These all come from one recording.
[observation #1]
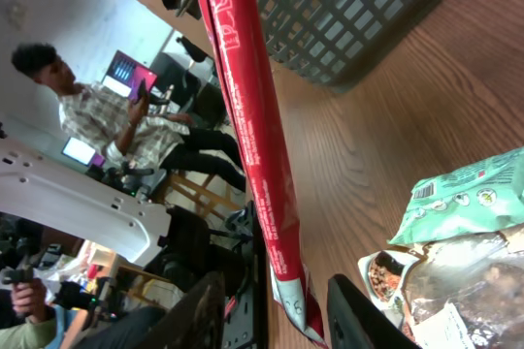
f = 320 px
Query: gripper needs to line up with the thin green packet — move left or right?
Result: right
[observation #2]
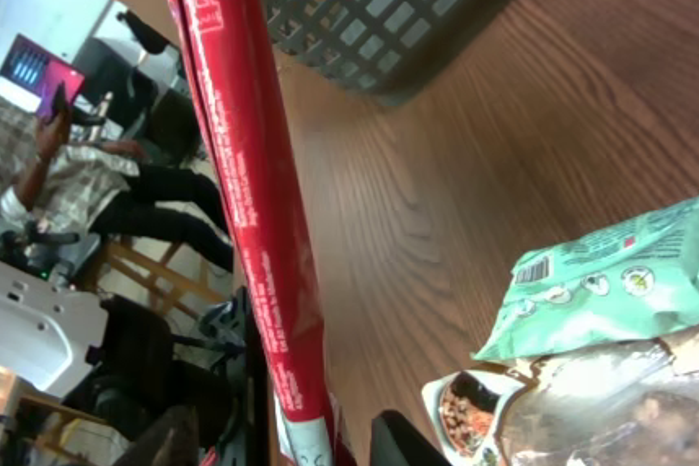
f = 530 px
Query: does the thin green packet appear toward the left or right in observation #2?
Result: right
